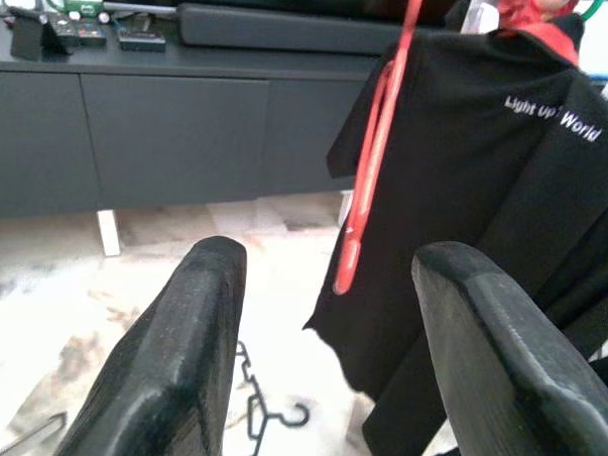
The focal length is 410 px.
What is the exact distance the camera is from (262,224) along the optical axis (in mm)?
1297

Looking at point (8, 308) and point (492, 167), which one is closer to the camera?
point (492, 167)

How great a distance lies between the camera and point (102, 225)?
3.536 ft

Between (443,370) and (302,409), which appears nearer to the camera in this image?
(443,370)

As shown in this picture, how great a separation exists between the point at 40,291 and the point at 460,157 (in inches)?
40.34

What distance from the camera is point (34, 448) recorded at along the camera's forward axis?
2.435ft

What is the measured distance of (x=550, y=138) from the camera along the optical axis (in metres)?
0.36

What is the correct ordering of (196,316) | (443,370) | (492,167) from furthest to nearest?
1. (492,167)
2. (443,370)
3. (196,316)

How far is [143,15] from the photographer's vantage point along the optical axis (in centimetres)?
97.3

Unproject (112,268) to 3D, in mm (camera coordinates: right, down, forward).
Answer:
(-510, 111, 1088)

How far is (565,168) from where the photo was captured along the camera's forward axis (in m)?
0.36

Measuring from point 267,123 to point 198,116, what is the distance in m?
0.17

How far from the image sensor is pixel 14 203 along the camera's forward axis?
906mm

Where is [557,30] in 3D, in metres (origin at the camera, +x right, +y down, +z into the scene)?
(0.245, -0.191, 0.395)

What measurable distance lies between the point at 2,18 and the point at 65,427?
85.2 centimetres

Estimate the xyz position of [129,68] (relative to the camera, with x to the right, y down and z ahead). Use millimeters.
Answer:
(-350, -321, 824)

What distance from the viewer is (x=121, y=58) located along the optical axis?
2.748ft

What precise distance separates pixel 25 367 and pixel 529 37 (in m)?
1.05

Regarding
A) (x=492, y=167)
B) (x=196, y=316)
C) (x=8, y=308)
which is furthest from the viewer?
(x=8, y=308)

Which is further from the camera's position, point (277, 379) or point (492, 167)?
point (277, 379)

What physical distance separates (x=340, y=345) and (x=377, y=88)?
1.549ft

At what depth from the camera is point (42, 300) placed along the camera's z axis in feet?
3.25

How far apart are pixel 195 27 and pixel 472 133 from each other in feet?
2.49
